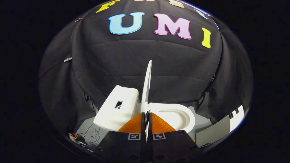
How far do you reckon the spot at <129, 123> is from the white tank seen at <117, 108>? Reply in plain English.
Around 0.340 m, point to point.
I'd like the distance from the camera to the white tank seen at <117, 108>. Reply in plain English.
I'd estimate 0.384 m.
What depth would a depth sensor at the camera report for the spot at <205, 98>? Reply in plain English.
Its depth is about 0.952 m.
